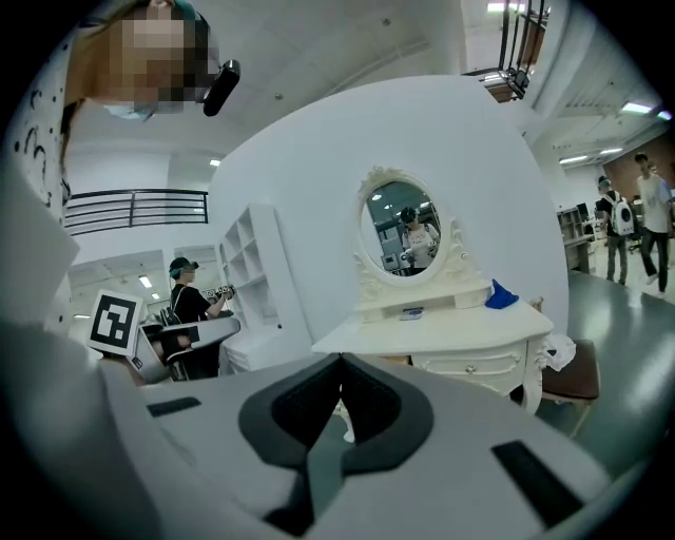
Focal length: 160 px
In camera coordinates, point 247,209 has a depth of 128.0 cm.
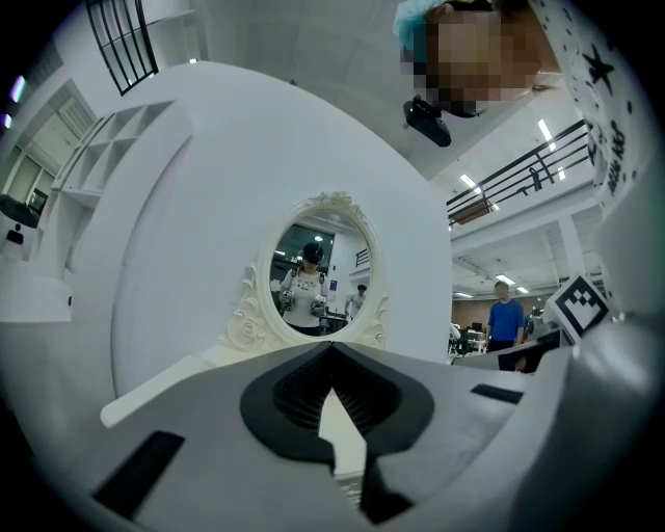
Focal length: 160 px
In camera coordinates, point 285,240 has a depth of 64.7 cm.
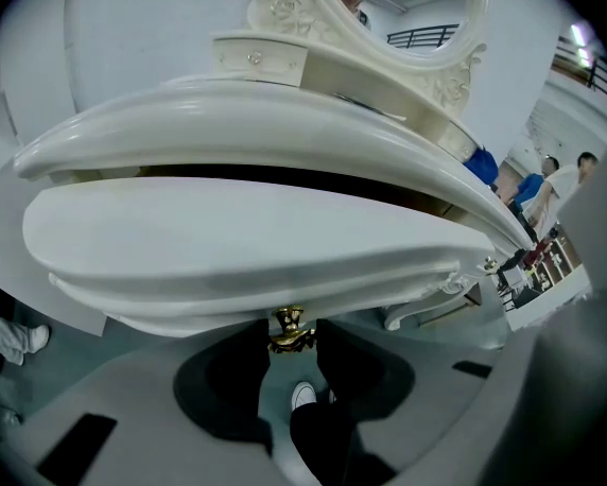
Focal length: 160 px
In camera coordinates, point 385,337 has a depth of 6.3 cm.
